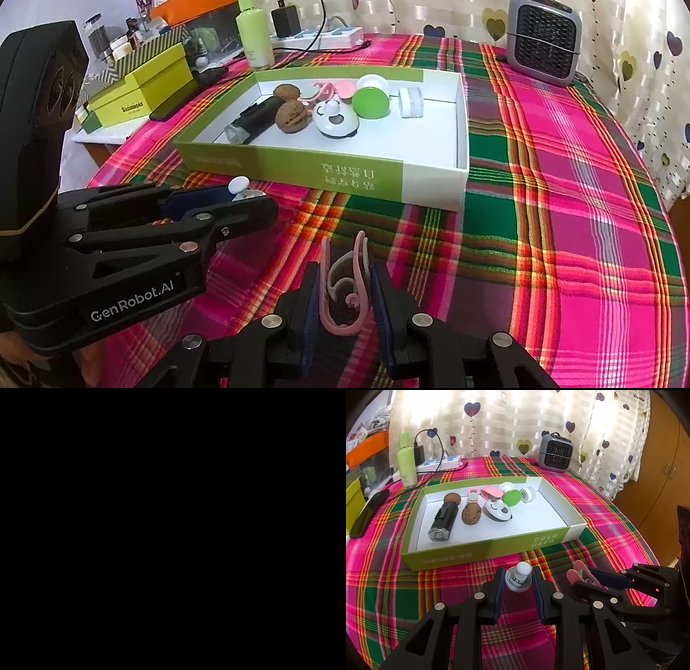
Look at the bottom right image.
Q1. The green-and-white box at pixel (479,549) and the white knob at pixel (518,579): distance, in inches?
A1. Best guess: 2.0in.

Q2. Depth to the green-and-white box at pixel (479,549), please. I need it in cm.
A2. Looks like 13.2cm.

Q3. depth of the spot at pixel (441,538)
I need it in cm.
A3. Maybe 15.1cm.

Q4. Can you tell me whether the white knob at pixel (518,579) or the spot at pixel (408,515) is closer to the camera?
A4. The white knob at pixel (518,579) is in front.

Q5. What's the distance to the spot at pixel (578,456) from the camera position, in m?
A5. I'd say 0.515m.

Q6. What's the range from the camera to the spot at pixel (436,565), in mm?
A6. Its depth is about 127mm.

